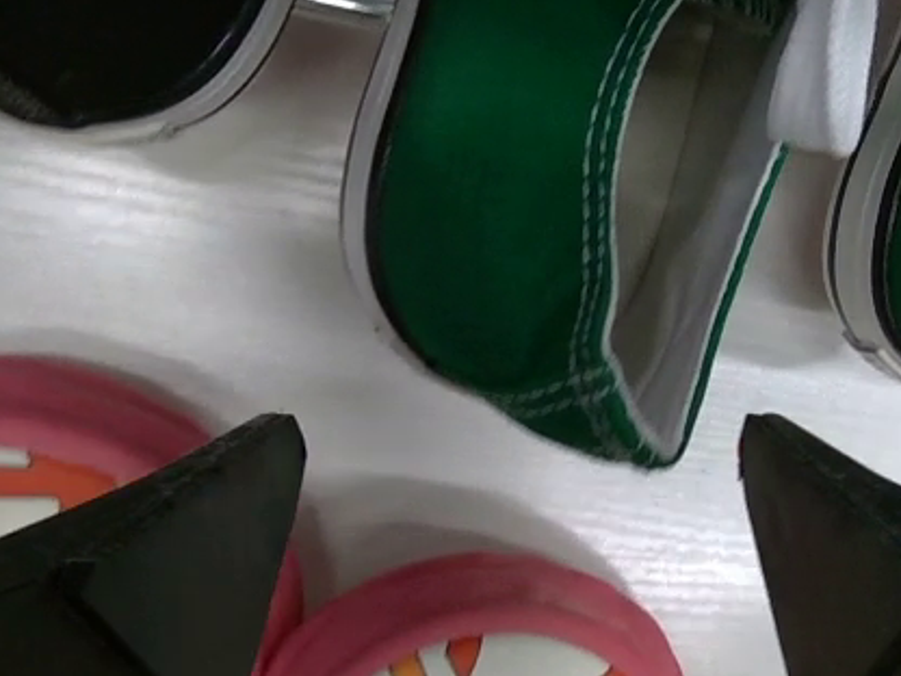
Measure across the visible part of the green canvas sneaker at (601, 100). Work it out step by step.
True size ~ 7.1 cm
Endpoints: (387, 36), (777, 154)
Size in pixels = sqrt((777 - 387)**2 + (154 - 36)**2) = 407 px
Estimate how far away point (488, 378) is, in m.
0.137
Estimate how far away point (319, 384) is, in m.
0.212
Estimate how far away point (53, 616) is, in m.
0.077
